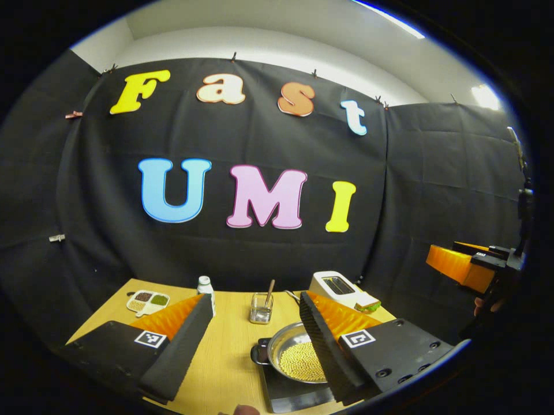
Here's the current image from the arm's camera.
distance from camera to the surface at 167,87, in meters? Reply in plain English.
About 0.609 meters from the camera.

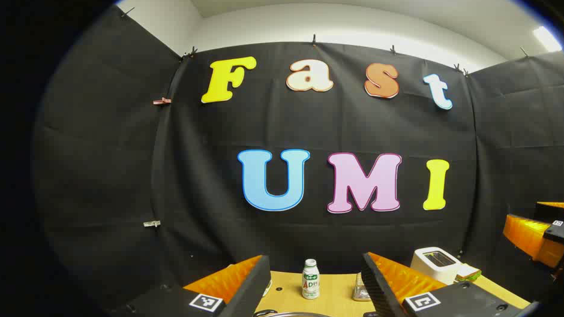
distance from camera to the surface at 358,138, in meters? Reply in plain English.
About 0.831 meters from the camera.

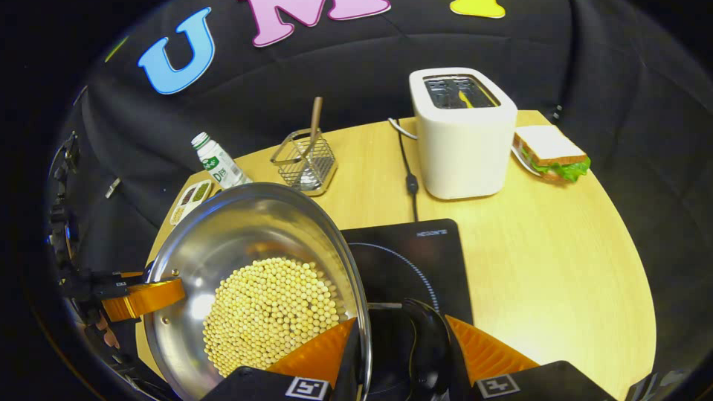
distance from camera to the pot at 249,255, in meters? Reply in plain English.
About 0.231 meters from the camera.

